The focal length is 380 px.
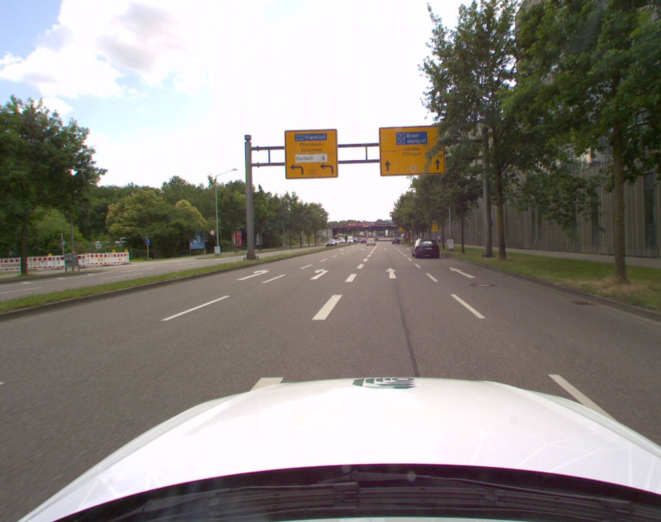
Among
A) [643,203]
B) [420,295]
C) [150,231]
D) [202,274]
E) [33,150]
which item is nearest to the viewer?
[420,295]

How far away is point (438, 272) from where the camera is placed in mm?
15861

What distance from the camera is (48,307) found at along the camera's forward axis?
9.06 metres

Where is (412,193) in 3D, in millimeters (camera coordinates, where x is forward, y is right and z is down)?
(40437, 9223, -7345)

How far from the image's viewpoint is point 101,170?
87.1 feet

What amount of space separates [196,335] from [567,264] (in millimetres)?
15382

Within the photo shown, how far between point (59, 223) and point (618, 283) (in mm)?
54242

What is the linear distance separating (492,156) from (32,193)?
24.9 m

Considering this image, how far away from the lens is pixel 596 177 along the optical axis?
1333 cm

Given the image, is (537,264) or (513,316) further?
(537,264)

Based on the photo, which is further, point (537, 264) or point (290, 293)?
point (537, 264)

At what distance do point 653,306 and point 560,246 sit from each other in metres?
22.5

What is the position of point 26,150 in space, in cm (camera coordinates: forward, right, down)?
(2409, -1742, -645)

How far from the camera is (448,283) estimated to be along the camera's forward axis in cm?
1177

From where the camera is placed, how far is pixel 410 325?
6.46m

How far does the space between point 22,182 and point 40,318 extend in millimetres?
17620

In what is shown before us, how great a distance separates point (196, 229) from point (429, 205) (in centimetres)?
3246

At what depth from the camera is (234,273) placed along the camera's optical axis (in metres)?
17.3

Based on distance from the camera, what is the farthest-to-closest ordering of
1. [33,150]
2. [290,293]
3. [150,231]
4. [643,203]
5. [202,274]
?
1. [150,231]
2. [33,150]
3. [643,203]
4. [202,274]
5. [290,293]

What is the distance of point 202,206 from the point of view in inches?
2966

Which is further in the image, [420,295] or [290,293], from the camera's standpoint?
[290,293]

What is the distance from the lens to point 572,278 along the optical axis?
10669 millimetres

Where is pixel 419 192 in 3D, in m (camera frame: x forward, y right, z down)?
(38.26, 9.50, -7.12)
